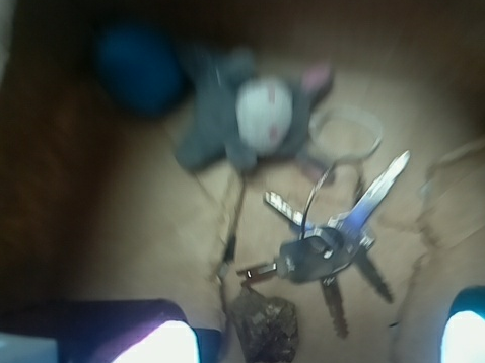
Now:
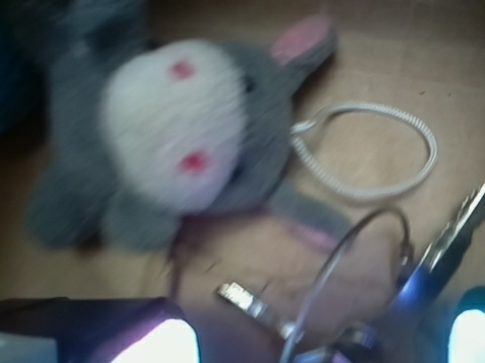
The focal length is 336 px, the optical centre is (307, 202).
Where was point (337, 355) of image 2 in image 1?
[322, 232]
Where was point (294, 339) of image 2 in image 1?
[301, 225]
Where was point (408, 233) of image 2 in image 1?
[361, 178]
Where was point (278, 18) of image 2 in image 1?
[305, 62]
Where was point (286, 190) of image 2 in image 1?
[304, 150]
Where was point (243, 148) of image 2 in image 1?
[289, 128]
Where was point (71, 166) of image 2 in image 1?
[209, 130]
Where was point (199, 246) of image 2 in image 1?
[256, 176]
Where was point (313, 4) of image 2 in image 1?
[323, 56]
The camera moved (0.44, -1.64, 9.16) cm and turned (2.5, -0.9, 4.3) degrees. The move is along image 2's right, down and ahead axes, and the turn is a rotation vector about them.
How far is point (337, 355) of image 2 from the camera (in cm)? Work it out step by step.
Same point in image 1: (322, 232)
Lens distortion: small
Without the rotation = (322, 232) rotated by (-2.5, 0.9, -4.3) degrees = (330, 245)
Parallax in y = 245 - 355 = -110 px
Pixels from centre = 245 - 202 = 43 px
Depth = (focal length × move down - pixels from centre × move ahead) / parallax = (336 × (-1.64) - 43 × 9.16) / (-110) = (-551.04 - 393.88) / (-110) = -944.92 / (-110) = 8.6 cm
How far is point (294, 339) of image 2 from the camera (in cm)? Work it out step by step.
Same point in image 1: (301, 225)
Lens distortion: small
Without the rotation = (301, 225) rotated by (-2.5, 0.9, -4.3) degrees = (309, 240)
Parallax in y = 240 - 339 = -99 px
Pixels from centre = 240 - 202 = 38 px
Depth = (focal length × move down - pixels from centre × move ahead) / parallax = (336 × (-1.64) - 38 × 9.16) / (-99) = (-551.04 - 348.08) / (-99) = -899.12 / (-99) = 9.1 cm
